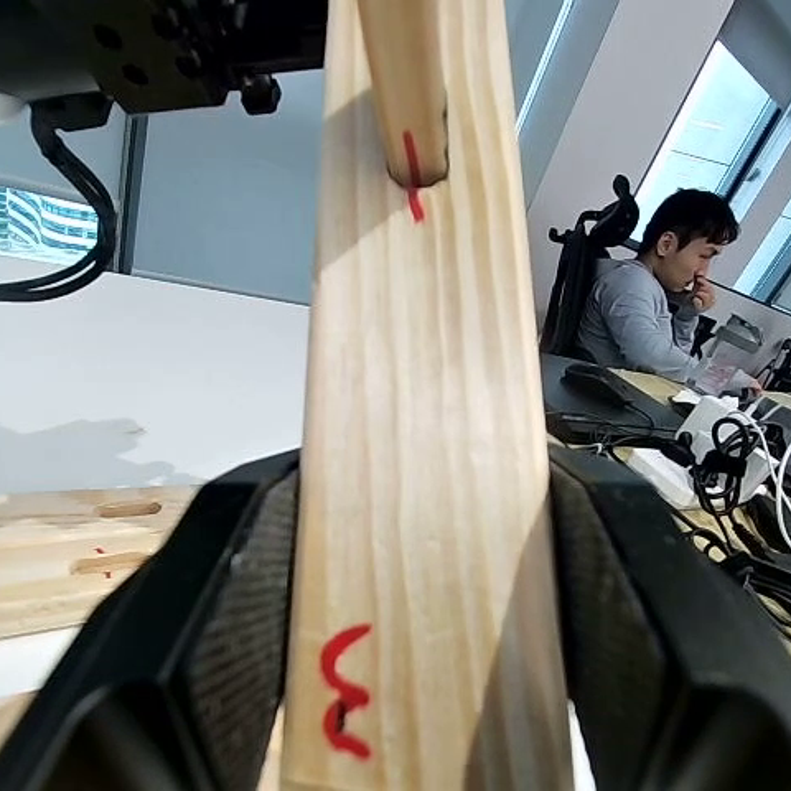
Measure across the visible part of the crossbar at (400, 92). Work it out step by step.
True span ~ 1.2 cm
Edges: (375, 94), (444, 89)
Span in pixels = sqrt((444 - 375)**2 + (94 - 89)**2) = 69 px
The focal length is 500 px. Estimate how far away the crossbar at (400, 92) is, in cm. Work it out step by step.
Depth = focal length * true span / span in pixels = 500 * 1.2 / 69 = 8.7 cm
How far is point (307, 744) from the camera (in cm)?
7.0
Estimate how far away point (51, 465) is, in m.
0.30
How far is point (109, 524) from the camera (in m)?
0.26
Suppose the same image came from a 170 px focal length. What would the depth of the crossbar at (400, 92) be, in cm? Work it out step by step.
Depth = focal length * true span / span in pixels = 170 * 1.2 / 69 = 3.0 cm
